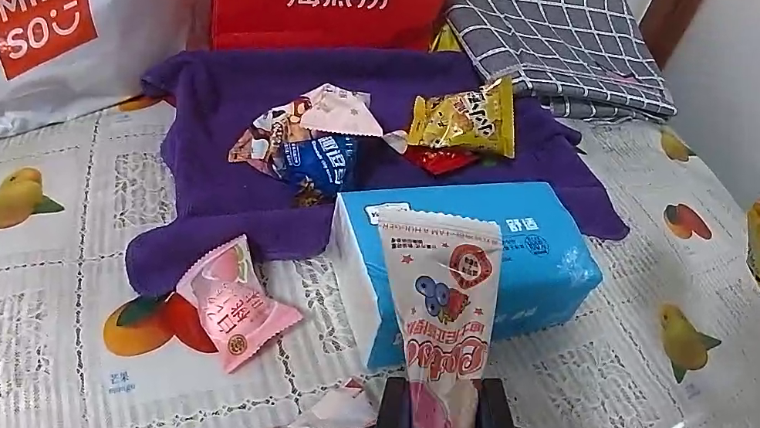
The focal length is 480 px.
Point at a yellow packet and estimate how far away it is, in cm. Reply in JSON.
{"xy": [466, 117], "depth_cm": 34.5}
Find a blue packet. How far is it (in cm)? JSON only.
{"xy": [319, 160], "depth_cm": 28.9}
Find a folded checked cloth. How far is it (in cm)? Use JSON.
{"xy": [559, 44], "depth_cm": 51.0}
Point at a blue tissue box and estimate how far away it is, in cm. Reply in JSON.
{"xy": [528, 261], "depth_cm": 27.4}
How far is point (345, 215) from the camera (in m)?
0.258
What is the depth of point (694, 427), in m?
0.305
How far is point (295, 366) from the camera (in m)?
0.254
